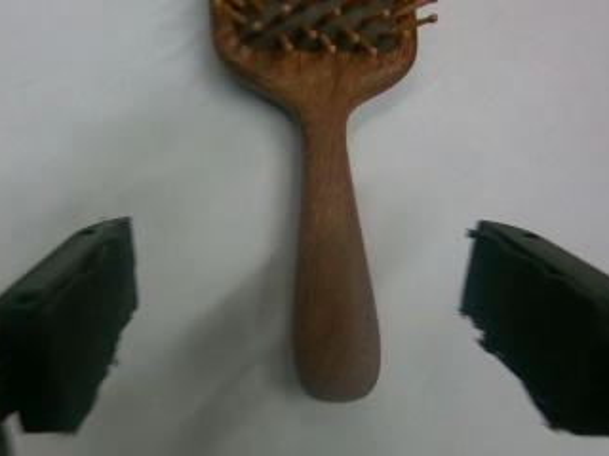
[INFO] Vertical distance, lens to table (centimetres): 15.4
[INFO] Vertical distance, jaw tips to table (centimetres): 4.4
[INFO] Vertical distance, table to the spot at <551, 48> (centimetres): 0.0
